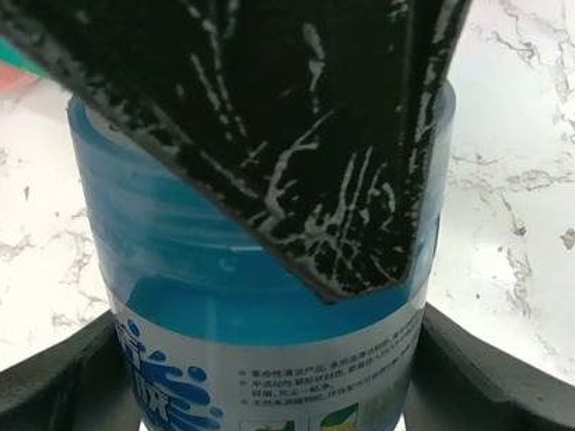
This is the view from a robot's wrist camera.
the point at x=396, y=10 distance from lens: 0.058 m
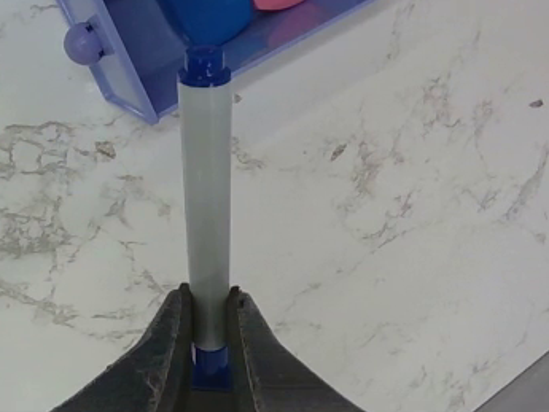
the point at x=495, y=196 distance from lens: 0.485 m
